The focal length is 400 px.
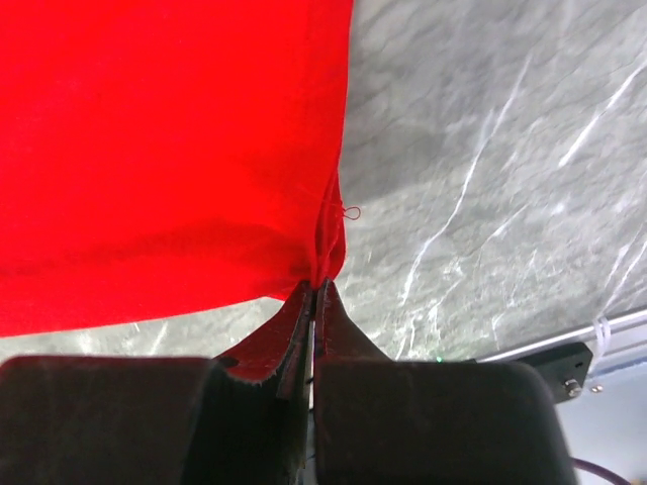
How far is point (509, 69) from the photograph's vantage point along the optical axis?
5.84 inches

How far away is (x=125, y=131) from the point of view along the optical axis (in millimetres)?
138

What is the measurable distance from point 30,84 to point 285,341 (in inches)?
4.64

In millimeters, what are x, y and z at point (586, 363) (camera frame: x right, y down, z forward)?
(188, 90, 289)

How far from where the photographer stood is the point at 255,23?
124mm

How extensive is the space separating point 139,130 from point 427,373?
0.139 m

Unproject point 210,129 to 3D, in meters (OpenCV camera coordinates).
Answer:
(-0.043, -0.040, 0.142)

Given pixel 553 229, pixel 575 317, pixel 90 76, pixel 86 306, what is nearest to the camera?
pixel 90 76

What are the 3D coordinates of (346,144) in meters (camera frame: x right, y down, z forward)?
(0.006, -0.037, 0.156)

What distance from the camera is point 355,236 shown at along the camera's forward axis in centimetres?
18.6

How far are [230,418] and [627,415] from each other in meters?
0.477

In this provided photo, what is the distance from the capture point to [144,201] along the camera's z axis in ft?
0.509

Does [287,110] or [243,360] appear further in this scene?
[287,110]

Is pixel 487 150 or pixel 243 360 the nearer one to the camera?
pixel 243 360

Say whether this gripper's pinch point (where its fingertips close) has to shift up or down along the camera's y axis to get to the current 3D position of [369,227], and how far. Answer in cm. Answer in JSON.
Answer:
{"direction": "up", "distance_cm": 2.4}

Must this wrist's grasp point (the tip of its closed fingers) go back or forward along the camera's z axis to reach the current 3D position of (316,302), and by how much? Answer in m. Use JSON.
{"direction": "back", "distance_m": 0.031}

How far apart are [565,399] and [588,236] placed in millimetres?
173

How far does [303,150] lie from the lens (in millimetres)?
150

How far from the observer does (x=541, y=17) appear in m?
0.139

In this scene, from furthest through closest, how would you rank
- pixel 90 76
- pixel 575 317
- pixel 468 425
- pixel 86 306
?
pixel 575 317 → pixel 86 306 → pixel 90 76 → pixel 468 425

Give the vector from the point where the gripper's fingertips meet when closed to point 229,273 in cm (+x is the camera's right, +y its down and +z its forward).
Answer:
(-4.0, -0.4, 2.8)

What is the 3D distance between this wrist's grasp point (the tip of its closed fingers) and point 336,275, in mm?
41

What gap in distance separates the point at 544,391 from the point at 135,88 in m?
0.142

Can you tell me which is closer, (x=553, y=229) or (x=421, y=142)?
(x=421, y=142)

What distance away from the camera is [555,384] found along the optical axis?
0.300 m

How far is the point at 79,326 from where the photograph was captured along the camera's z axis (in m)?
0.189

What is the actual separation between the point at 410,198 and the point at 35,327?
18.4 cm
